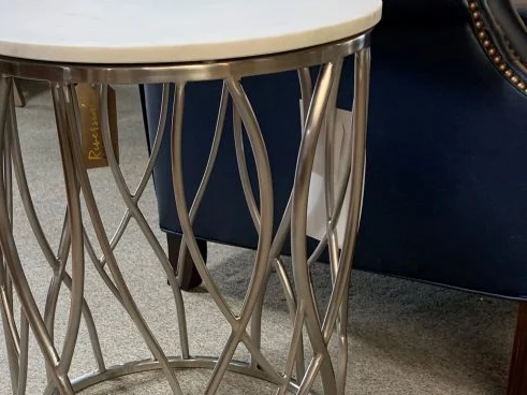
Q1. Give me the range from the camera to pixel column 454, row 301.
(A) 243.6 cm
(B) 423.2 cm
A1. (A) 243.6 cm

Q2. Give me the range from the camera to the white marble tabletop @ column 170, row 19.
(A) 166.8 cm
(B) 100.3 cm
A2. (A) 166.8 cm

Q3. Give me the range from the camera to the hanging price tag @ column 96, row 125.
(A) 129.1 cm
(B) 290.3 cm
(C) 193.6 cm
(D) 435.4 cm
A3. (C) 193.6 cm

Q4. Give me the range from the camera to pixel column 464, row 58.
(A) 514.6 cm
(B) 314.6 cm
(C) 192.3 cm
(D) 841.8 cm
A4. (C) 192.3 cm

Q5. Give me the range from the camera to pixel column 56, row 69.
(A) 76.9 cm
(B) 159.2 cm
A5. (B) 159.2 cm

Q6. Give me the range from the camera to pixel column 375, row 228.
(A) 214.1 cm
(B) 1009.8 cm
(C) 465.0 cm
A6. (A) 214.1 cm

